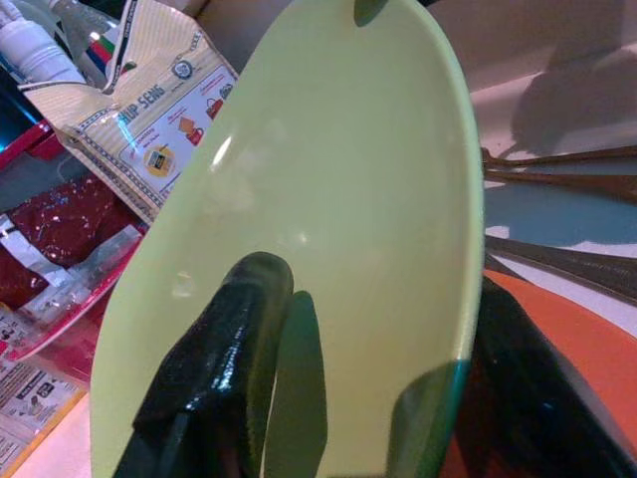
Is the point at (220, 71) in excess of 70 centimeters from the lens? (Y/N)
N
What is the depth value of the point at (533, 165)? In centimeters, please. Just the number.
23.1
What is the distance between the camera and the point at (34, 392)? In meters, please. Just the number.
0.360
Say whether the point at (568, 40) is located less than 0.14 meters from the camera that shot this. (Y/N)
N
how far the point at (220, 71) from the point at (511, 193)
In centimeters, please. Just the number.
26.7
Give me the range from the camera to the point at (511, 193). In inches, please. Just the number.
8.8
